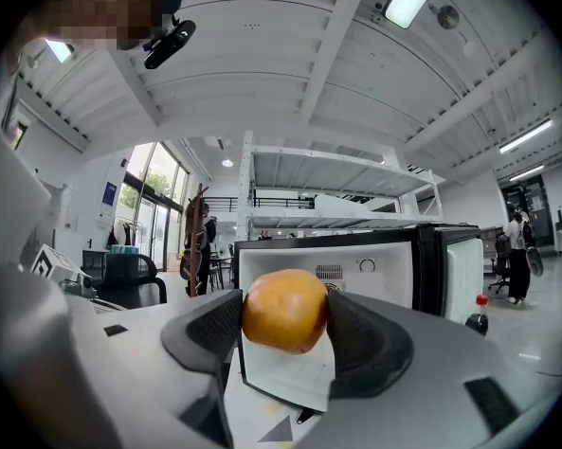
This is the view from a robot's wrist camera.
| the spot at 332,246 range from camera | 26.1 centimeters |
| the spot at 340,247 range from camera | 25.3 centimeters |
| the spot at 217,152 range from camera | 482.3 centimeters |
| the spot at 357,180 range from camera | 125.1 centimeters |
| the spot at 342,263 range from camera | 43.2 centimeters |
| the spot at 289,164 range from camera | 102.1 centimeters |
